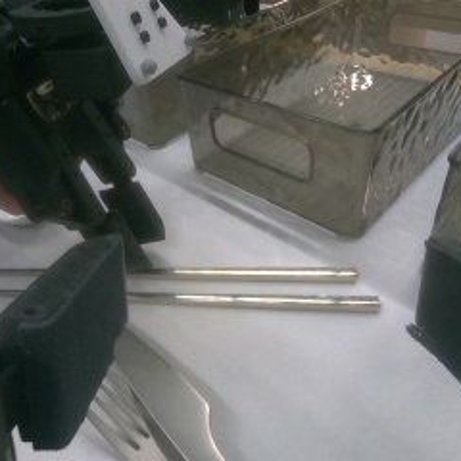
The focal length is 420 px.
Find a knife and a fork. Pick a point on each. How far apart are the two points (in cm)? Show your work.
Knife: pixel (175, 406), depth ≈ 17.6 cm
Fork: pixel (120, 419), depth ≈ 18.8 cm
Gap across the image ≈ 2.9 cm
Depth gap = 18.8 - 17.6 = 1.2 cm
Total distance = sqrt(gap across the image^2 + depth gap^2) = sqrt(2.9^2 + 1.2^2) = 3.1 cm
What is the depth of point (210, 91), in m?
0.272
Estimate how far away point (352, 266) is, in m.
0.249
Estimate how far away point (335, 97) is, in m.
0.415
